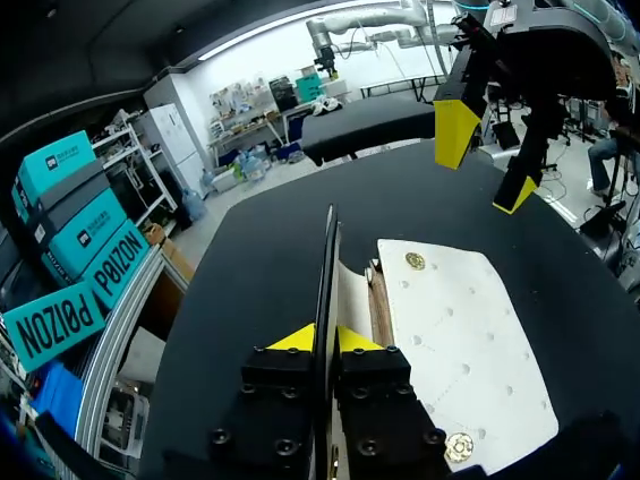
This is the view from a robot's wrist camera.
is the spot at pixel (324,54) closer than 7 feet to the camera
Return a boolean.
True
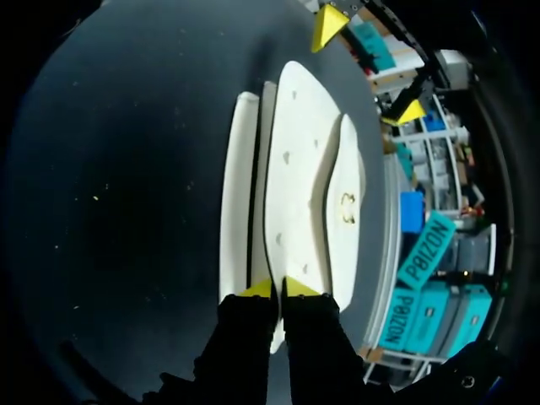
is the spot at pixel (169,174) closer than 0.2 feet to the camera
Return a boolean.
False
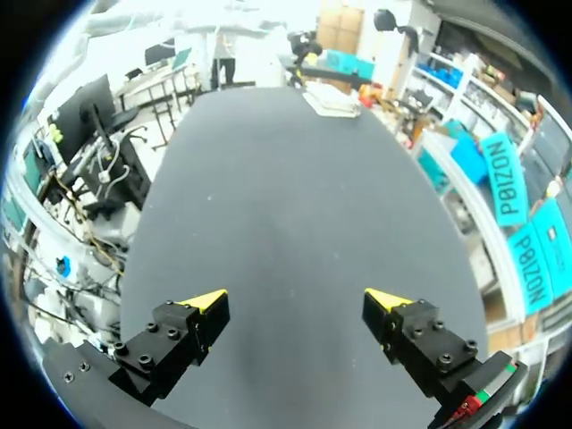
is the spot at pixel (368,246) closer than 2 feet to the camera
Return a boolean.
True
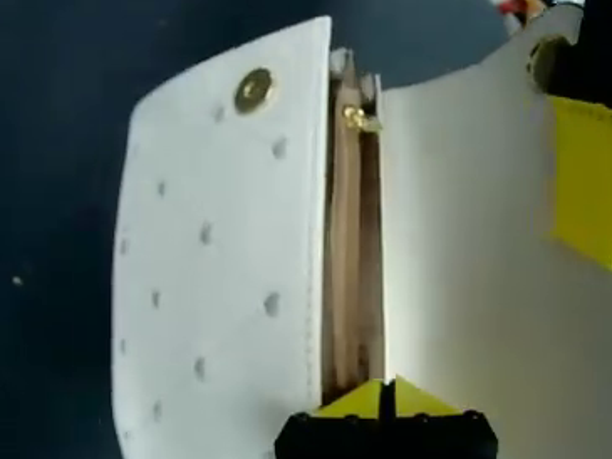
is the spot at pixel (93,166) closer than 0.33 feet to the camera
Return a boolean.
False
